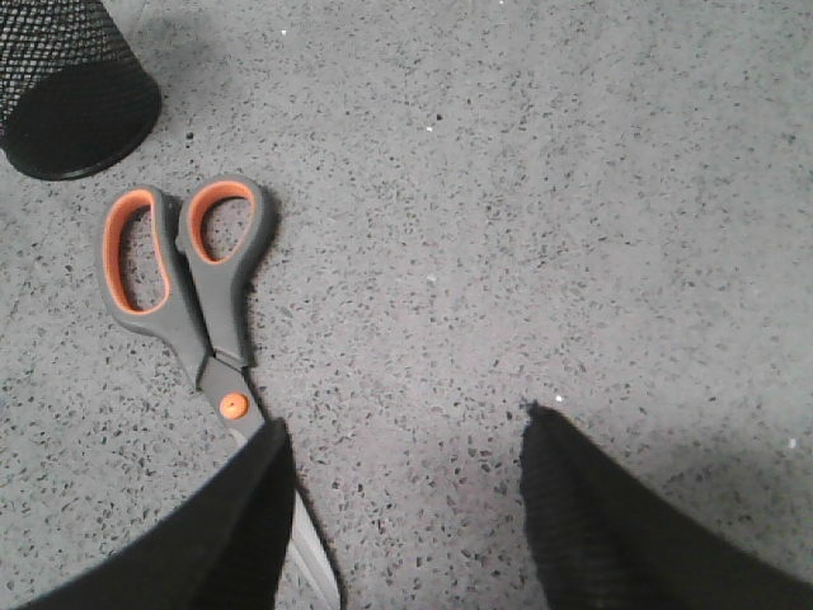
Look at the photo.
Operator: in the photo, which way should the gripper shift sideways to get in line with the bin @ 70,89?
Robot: left
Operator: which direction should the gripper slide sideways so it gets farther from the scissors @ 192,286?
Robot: right
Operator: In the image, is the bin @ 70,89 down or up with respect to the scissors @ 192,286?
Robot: up
